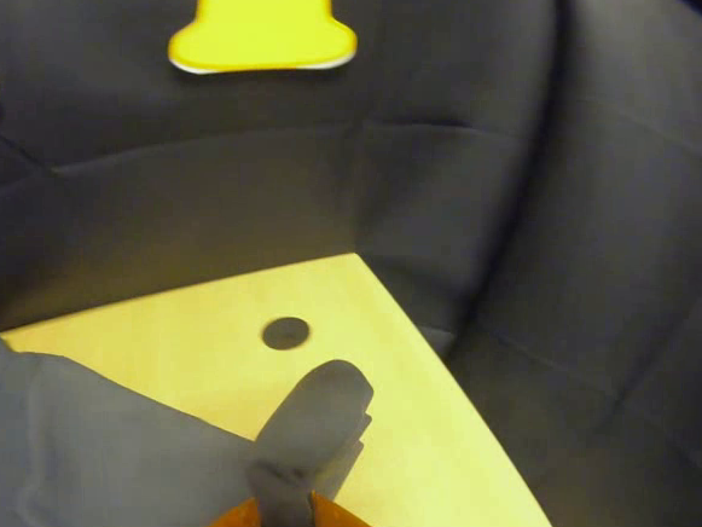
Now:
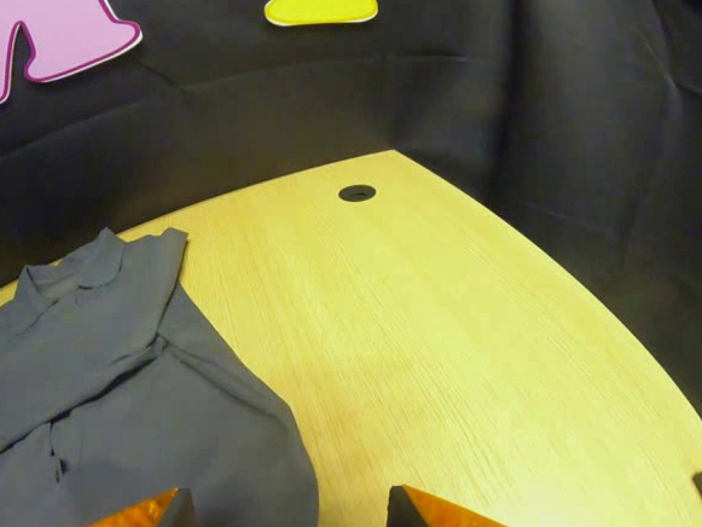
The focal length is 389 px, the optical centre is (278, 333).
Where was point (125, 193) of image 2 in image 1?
[16, 289]
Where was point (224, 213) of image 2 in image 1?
[121, 329]
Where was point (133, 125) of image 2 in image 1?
[1, 215]
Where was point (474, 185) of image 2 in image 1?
[446, 309]
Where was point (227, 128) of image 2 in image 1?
[120, 222]
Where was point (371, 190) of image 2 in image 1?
[300, 328]
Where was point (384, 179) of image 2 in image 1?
[325, 308]
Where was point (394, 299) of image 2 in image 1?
out of view
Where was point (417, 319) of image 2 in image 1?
out of view
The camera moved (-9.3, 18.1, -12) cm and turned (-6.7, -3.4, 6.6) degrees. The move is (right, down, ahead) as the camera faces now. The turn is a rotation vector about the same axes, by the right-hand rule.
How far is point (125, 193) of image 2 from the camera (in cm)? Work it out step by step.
In image 1: (16, 289)
Lens distortion: too large to triangulate
Depth by eye ~ 54.9 cm
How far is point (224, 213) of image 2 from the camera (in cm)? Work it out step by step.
In image 1: (121, 329)
Lens distortion: too large to triangulate
Depth by eye ~ 57.2 cm
